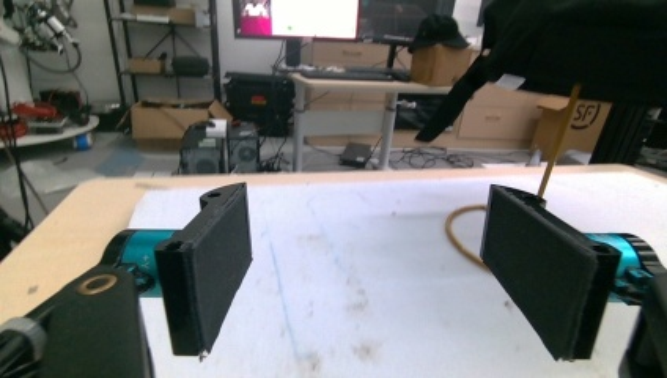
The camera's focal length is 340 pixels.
The distance separating the cap at (582, 48) and point (58, 363) is roughly 28 cm.
Measured from the camera, the closer of point (359, 155) and the cap at (582, 48) is the cap at (582, 48).
Point (191, 301) and point (466, 120) sit about 317 cm from each other.
The distance separating point (370, 142) and point (65, 161) is roughly 213 cm.
The camera sees point (58, 363) at a depth of 5 cm.
From the lens, point (445, 186) is about 48 cm away.
Relative to the camera, point (65, 161) sits at a depth of 210 cm.
